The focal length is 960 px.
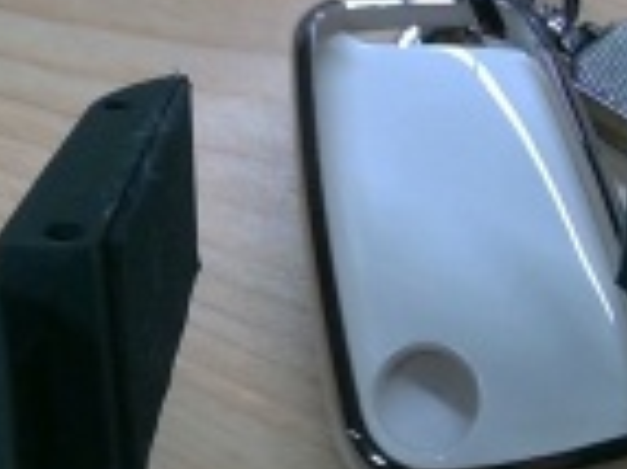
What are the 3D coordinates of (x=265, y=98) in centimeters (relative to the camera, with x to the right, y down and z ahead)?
(-0.8, -2.2, 15.2)

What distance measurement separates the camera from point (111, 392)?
7.4 centimetres

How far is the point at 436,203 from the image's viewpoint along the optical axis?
0.397ft

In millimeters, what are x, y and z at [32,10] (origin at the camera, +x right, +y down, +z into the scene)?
(-49, -39, 165)

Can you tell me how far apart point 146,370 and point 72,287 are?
1.2 centimetres

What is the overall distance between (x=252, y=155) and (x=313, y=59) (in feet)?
0.077

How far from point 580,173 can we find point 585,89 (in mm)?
17

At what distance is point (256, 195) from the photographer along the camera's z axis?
0.476ft

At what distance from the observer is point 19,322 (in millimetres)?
72

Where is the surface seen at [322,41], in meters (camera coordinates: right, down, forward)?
(0.001, -0.027, 0.131)

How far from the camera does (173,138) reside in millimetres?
90

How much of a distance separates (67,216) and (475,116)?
6.7cm

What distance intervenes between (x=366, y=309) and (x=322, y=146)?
0.022 meters

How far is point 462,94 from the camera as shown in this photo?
0.416 feet

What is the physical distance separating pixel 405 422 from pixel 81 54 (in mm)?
85

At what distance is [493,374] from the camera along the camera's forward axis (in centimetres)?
11.4

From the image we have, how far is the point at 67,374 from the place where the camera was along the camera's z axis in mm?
74

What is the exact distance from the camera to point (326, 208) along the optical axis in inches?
4.79
